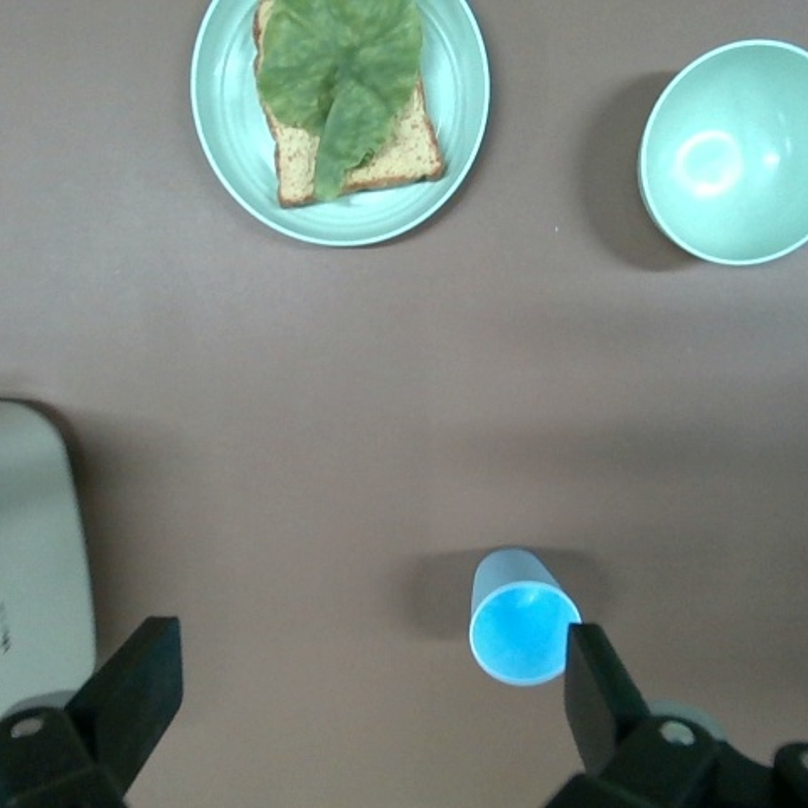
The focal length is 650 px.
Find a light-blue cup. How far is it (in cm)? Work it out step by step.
Location: (520, 610)
Endpoints: (521, 685), (529, 553)
Apparent size = √((529 - 521)² + (685 - 553)²) = 132 px
Actual size ≈ 9.5 cm
Depth = focal length × actual size / apparent size = 650 × 9.5 / 132 = 46.8 cm
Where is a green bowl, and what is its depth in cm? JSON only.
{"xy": [749, 138], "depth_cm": 44.3}
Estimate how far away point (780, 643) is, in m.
0.54
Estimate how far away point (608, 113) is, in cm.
45.3
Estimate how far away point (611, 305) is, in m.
0.48
